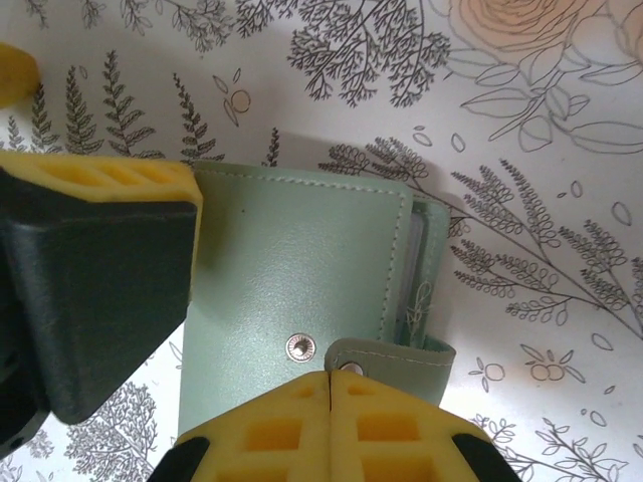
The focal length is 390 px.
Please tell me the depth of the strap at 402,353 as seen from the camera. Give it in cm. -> 10 centimeters
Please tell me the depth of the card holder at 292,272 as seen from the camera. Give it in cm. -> 11 centimeters
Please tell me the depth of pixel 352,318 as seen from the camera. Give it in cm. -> 11 centimeters
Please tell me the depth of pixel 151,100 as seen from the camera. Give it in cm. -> 14 centimeters
